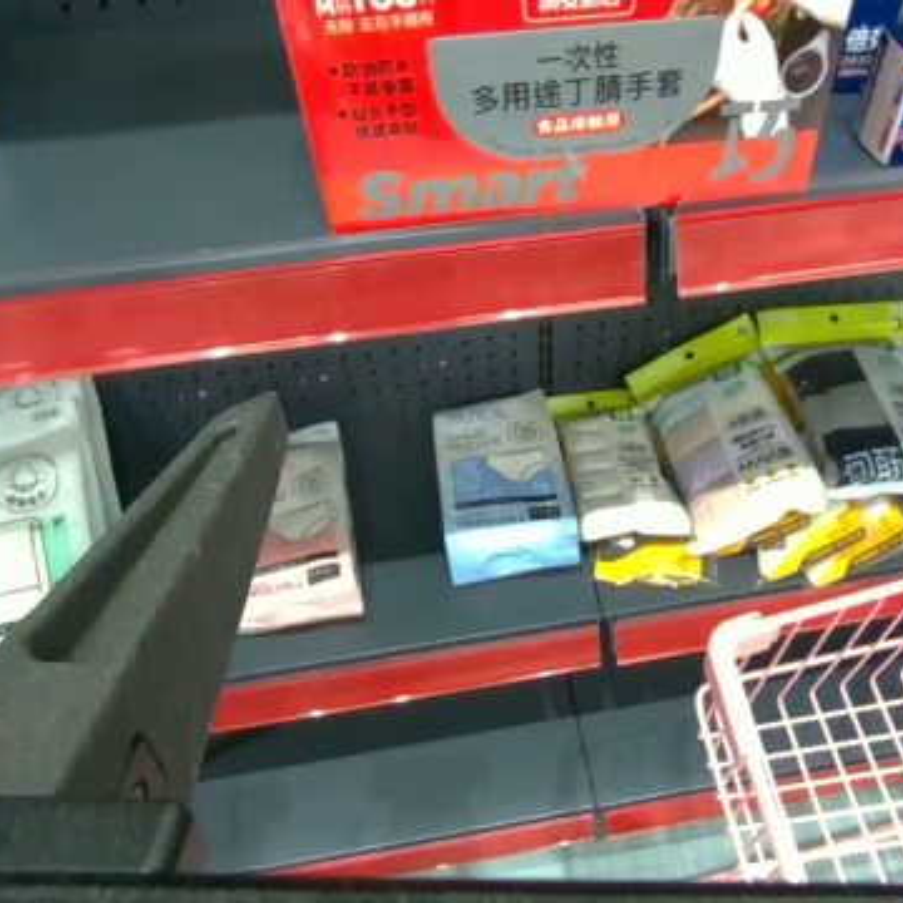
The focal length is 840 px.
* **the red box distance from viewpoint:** 34.6cm
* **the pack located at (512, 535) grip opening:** 11.3cm
